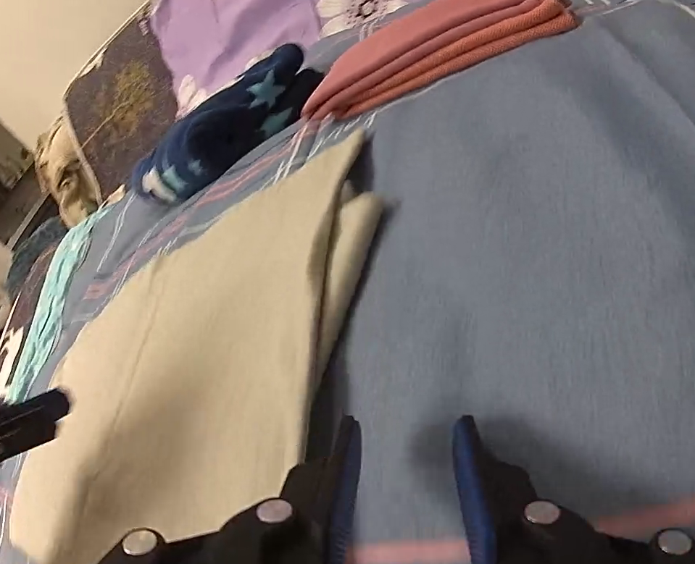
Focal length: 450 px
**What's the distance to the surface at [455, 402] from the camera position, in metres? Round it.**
0.13

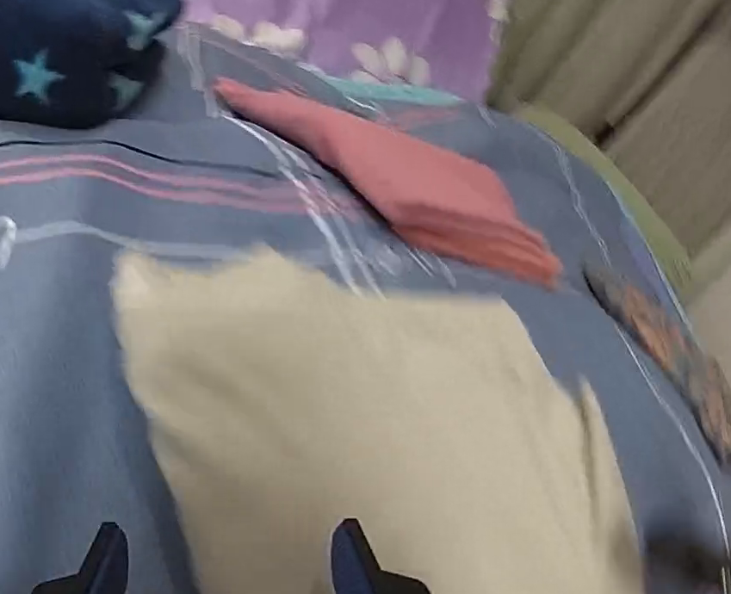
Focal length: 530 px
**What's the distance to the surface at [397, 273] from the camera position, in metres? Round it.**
0.30

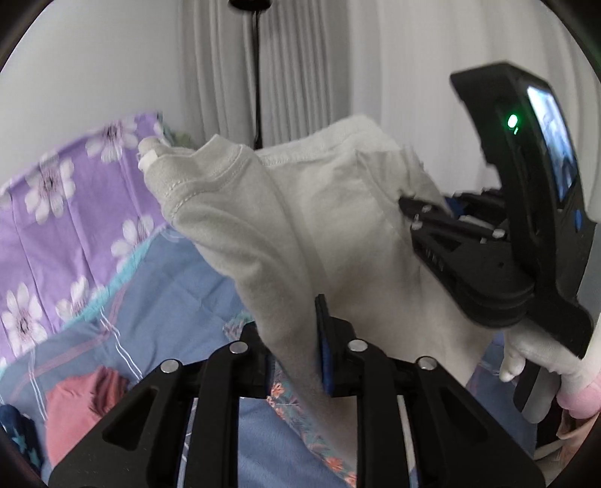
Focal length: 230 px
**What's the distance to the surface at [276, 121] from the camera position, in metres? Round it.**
0.77

